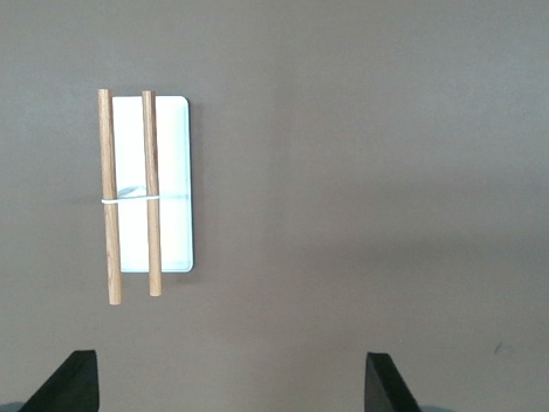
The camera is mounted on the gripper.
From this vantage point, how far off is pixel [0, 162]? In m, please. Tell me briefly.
Relative to the camera, pixel [0, 162] sits at a depth of 0.612 m.

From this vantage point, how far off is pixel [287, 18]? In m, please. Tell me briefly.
Relative to the camera, pixel [287, 18] sits at a depth of 0.602 m.

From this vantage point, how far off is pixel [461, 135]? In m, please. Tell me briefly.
Relative to the camera, pixel [461, 135] sits at a depth of 0.633 m.

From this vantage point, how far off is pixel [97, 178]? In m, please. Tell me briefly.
Relative to the camera, pixel [97, 178] sits at a depth of 0.621 m.

